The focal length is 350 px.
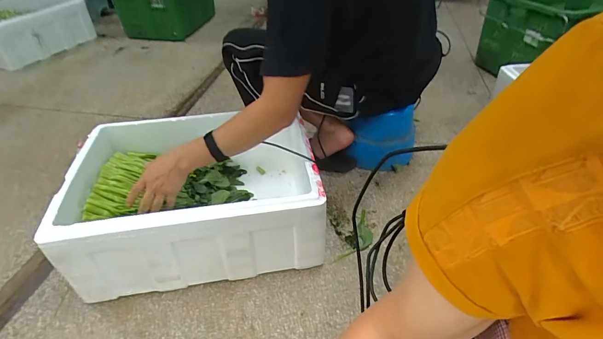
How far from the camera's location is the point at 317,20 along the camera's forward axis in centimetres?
74.9

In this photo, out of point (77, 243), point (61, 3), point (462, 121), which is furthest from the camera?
point (61, 3)

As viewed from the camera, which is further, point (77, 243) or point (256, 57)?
point (256, 57)

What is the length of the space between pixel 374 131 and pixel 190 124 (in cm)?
55.6

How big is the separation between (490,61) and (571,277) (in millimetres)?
1738

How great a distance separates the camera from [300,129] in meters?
0.881

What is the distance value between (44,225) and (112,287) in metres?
0.204

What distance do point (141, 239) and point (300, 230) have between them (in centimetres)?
33.0

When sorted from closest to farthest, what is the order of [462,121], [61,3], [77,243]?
[77,243] → [462,121] → [61,3]

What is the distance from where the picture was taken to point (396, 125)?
107.9 cm

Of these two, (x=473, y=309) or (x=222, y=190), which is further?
(x=222, y=190)

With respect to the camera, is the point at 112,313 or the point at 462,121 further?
the point at 462,121

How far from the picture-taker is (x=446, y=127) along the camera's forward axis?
1.269 meters

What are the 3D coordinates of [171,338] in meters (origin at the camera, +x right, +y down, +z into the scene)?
(-0.280, 0.363, 0.743)

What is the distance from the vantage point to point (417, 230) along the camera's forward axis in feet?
0.788

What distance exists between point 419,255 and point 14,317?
3.150ft

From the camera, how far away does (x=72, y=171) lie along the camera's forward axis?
0.844 meters

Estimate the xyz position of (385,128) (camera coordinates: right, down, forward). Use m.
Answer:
(0.261, -0.127, 1.081)

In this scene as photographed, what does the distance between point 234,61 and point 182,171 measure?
1.219 ft

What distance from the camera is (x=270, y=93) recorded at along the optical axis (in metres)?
0.709

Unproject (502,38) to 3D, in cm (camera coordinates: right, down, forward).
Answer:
(93.0, -60.5, 159.9)

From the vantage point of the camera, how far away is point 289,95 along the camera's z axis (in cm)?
73.6

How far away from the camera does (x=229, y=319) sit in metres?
0.771
